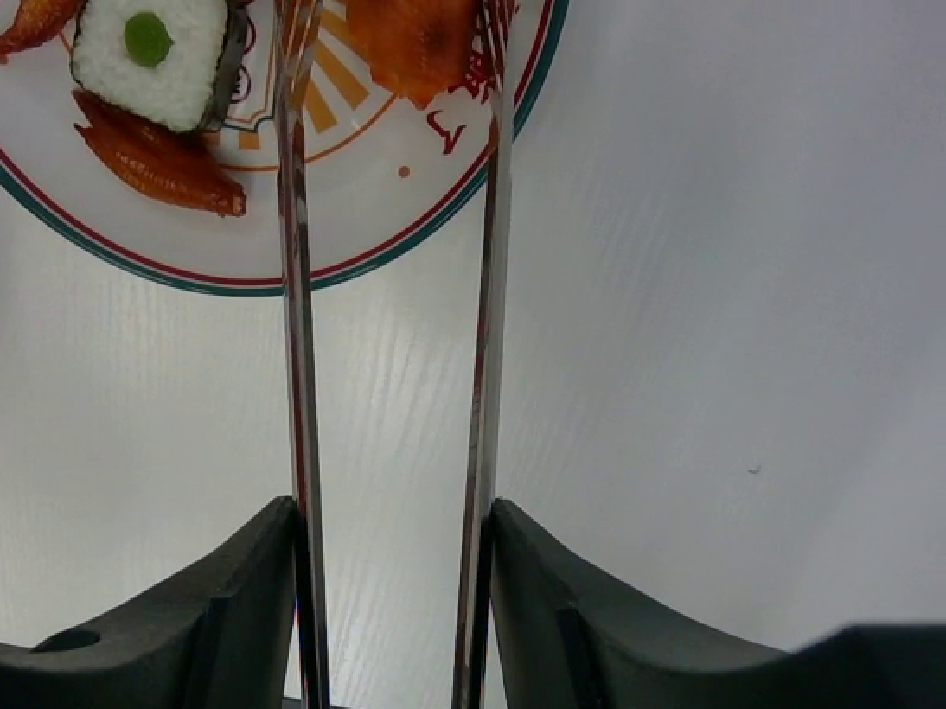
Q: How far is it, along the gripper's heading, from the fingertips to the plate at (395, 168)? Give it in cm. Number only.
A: 12.4
